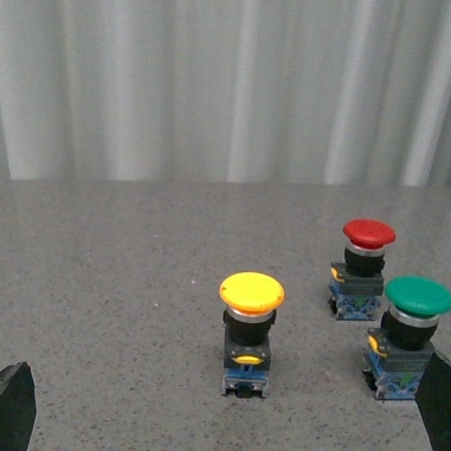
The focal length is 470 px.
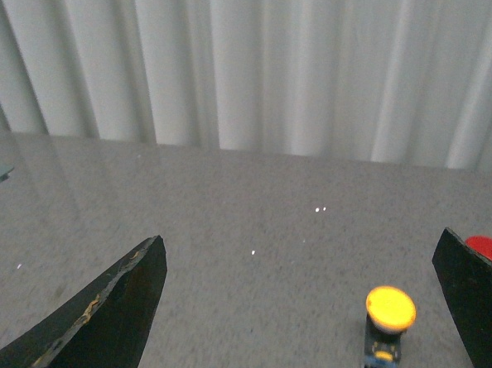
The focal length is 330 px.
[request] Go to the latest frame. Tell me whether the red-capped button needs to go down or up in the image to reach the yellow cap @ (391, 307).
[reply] down
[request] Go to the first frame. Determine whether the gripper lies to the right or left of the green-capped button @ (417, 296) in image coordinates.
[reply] left
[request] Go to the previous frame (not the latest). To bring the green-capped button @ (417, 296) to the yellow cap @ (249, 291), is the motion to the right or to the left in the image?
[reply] left
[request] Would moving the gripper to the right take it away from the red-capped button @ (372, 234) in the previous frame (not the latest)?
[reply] Nope.
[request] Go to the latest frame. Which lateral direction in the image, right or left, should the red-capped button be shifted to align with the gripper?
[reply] left
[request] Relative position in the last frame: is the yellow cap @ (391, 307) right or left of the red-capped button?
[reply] left
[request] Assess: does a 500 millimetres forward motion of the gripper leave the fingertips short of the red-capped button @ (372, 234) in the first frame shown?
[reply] Nope.
